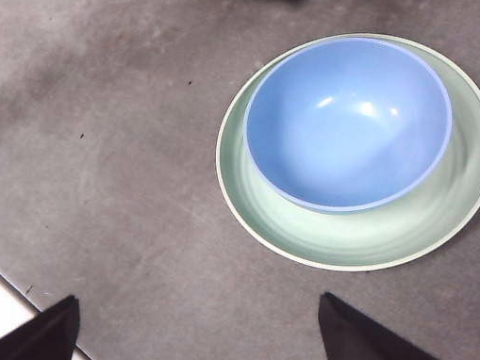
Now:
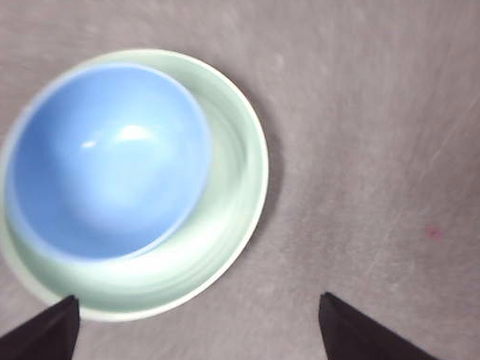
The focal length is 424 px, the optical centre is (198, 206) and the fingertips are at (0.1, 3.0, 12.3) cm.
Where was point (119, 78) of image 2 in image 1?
[373, 54]
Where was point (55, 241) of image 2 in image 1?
[264, 171]
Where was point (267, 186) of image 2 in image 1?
out of view
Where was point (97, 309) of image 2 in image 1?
[274, 245]
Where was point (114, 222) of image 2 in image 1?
[314, 180]
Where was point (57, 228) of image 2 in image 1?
[268, 165]
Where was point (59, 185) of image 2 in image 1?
[277, 132]
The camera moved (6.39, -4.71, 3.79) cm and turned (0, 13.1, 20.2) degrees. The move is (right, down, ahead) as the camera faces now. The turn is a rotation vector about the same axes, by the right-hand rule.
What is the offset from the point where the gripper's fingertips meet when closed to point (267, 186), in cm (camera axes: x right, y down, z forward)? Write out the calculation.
Same point in image 1: out of view, so can't triangulate
Estimated depth ~ 30.9 cm
Right of the camera = (x - centre x) * depth / focal length = (267 - 198) * 30.9 / 424 = 5.0 cm
Down from the camera = (y - centre y) * depth / focal length = (186 - 206) * 30.9 / 424 = -1.5 cm
Offset = (right, down, depth) - fingertips = (5.0, -1.5, 30.9) - (0.1, 3.0, 12.3) = (4.9, -4.5, 18.6) cm
Between the fingers? no
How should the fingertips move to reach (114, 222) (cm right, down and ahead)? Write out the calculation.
Same point in image 1: (314, 180)
Lens distortion: small
Without the rotation = (314, 180) rotated by (0, -13.1, -20.2) degrees = (201, 160)
Shift in x = 201 - 114 = 87 px
Pixels from centre = 201 - 198 = 3 px
Depth = (focal length * move right - pixels from centre * move ahead) / shift = (424 * 6.39 - 3 * 3.79) / 87 = (2709.36 - 11.37) / 87 = 2697.99 / 87 = 31.0 cm
Right of the camera = (x - centre x) * depth / focal length = (114 - 198) * 31.0 / 424 = -6.1 cm
Down from the camera = (y - centre y) * depth / focal length = (222 - 206) * 31.0 / 424 = 1.2 cm
Offset = (right, down, depth) - fingertips = (-6.1, 1.2, 31.0) - (0.1, 3.0, 12.3) = (-6.2, -1.8, 18.7) cm
Between the fingers? no
